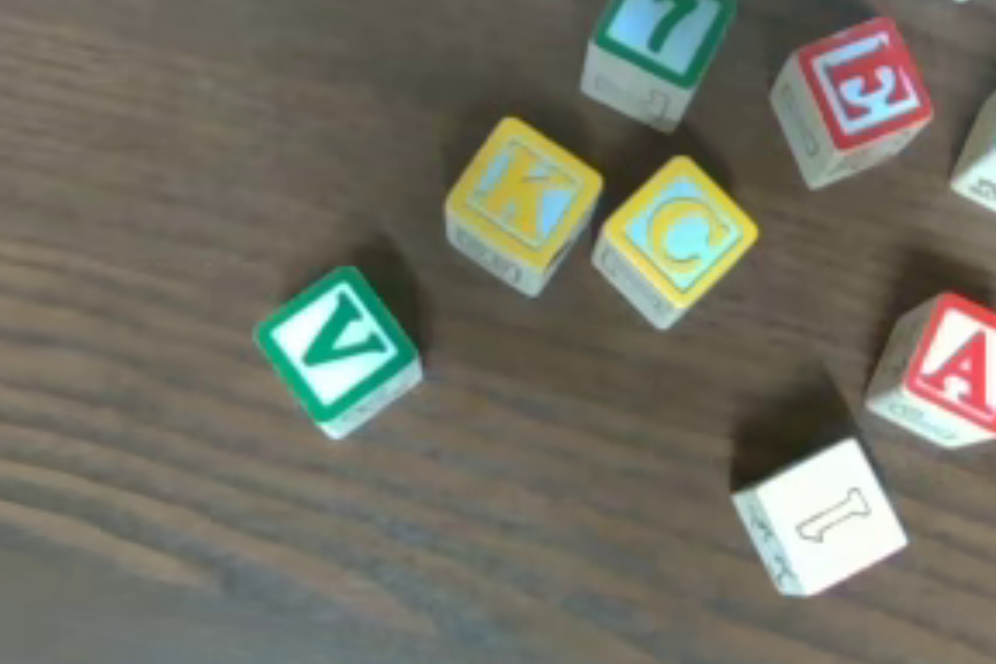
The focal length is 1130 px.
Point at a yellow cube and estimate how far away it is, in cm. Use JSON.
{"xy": [523, 198], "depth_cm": 28.1}
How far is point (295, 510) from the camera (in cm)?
29.9
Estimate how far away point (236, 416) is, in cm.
30.1
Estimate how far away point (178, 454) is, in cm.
29.9
